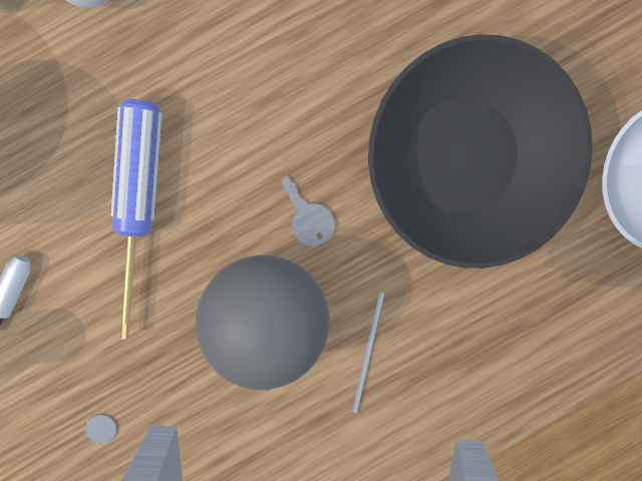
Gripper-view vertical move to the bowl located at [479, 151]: Up
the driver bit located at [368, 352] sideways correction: Right 2.8 centimeters
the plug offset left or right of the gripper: Left 18.0 centimeters
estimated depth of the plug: 30.1 centimeters
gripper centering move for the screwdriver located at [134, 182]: Left 10.6 centimeters; up 2.0 centimeters
